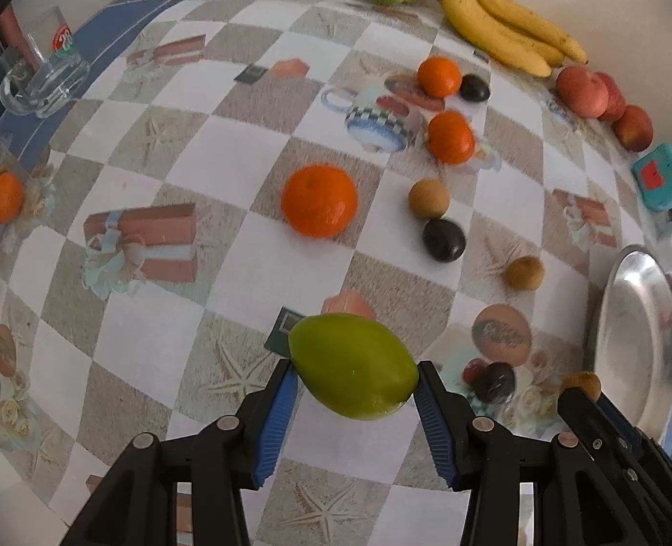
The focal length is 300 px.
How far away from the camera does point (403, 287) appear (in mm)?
168

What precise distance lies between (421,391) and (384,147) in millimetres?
158

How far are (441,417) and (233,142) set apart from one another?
195 mm

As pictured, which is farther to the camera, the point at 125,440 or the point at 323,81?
the point at 323,81

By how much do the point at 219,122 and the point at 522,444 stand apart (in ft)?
0.791

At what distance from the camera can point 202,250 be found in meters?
0.160

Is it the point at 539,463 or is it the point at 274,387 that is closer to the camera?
the point at 539,463

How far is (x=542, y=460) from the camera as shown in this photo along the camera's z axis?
0.056 metres

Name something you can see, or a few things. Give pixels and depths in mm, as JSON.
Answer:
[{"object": "checked tablecloth", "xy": [202, 151], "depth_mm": 175}, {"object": "smooth green oval fruit", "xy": [353, 365], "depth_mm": 101}]

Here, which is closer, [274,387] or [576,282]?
[274,387]

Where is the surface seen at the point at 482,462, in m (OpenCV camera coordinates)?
(0.038, 0.050, 0.060)

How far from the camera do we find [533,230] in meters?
0.191

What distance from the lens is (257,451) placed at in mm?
67

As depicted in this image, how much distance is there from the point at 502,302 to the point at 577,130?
0.268 metres

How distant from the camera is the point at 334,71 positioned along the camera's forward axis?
0.204 metres

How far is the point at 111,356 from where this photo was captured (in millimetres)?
138

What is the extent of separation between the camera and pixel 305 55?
0.206 metres

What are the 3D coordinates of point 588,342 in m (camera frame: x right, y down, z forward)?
(0.209, 0.055, 0.176)
